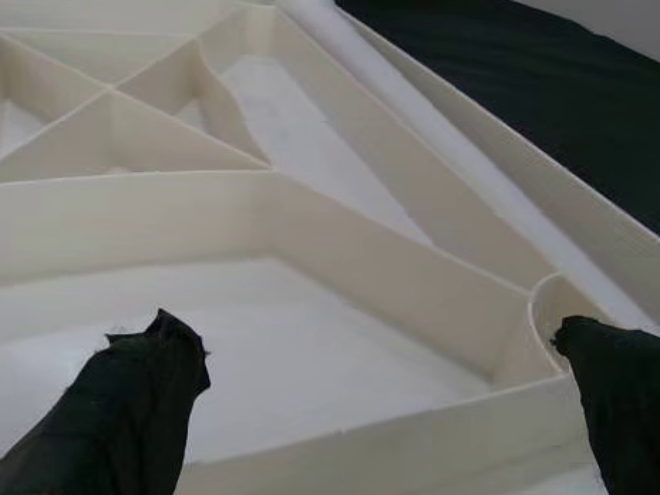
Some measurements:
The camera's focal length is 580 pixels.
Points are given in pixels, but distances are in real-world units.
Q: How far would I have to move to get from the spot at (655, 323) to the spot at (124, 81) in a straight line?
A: 24.1 cm
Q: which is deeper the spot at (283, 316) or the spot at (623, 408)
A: the spot at (283, 316)
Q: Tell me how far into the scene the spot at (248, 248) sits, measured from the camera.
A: 21.5 cm
